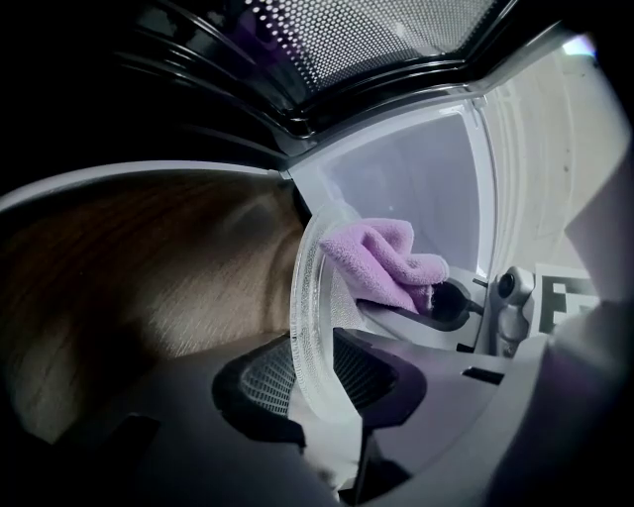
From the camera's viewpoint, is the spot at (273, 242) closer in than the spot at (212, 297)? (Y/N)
N.
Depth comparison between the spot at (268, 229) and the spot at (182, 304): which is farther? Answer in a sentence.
Of the pair the spot at (268, 229) and the spot at (182, 304), the one farther out is the spot at (268, 229).
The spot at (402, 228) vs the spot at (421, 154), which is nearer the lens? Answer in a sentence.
Out of the spot at (402, 228) and the spot at (421, 154), closest to the camera is the spot at (402, 228).
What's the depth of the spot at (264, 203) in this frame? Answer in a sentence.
In this image, the depth of the spot at (264, 203) is roughly 13.9 centimeters.
